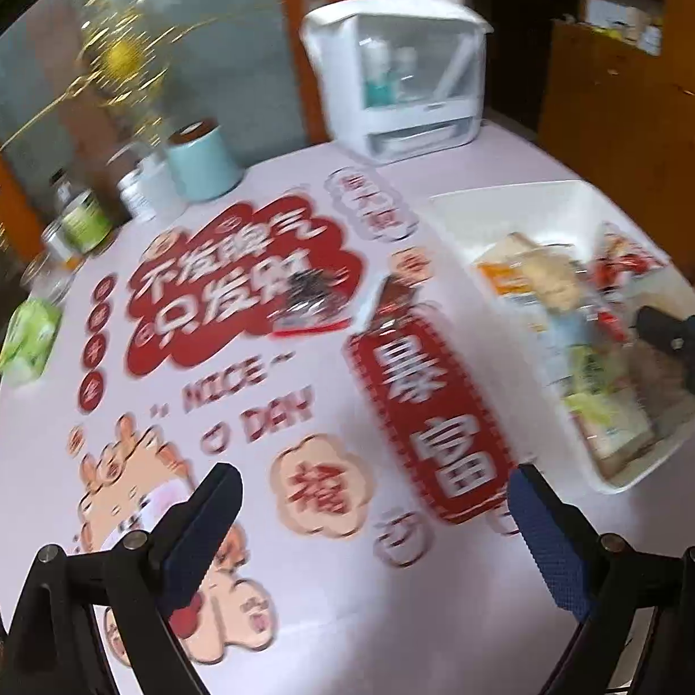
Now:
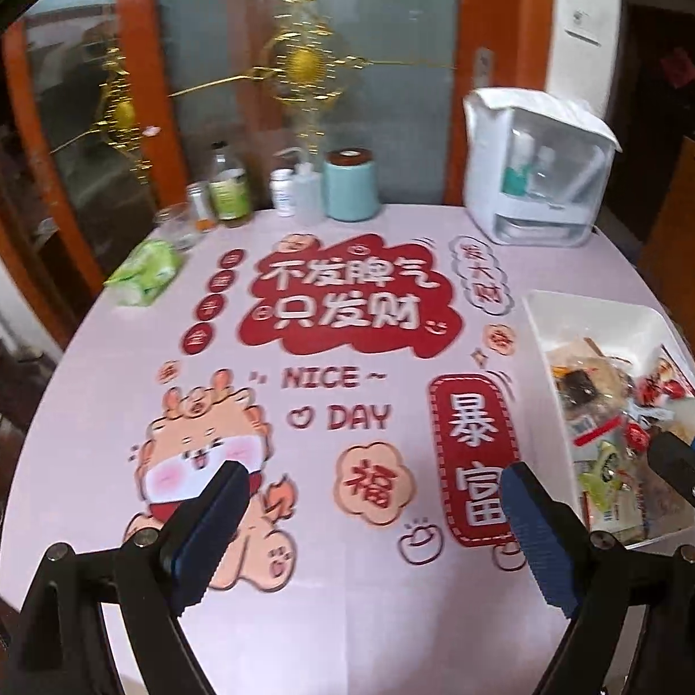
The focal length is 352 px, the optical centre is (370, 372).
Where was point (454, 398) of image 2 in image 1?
[380, 351]
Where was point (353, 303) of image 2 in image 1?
[234, 284]
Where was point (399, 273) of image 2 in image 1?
[278, 233]
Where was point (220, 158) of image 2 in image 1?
[63, 189]
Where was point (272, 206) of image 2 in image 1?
[130, 216]
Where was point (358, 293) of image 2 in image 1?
[238, 271]
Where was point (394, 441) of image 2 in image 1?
[327, 428]
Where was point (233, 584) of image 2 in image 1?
[222, 656]
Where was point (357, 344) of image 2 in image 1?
[251, 328]
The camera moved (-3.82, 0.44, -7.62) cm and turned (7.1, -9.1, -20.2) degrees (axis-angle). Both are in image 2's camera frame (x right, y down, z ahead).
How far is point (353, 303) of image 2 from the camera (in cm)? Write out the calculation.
In image 1: (234, 284)
Lens distortion: too large to triangulate
Estimated depth: about 51.8 cm
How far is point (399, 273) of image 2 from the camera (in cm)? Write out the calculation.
In image 1: (278, 233)
Lens distortion: too large to triangulate
Estimated depth: about 56.2 cm
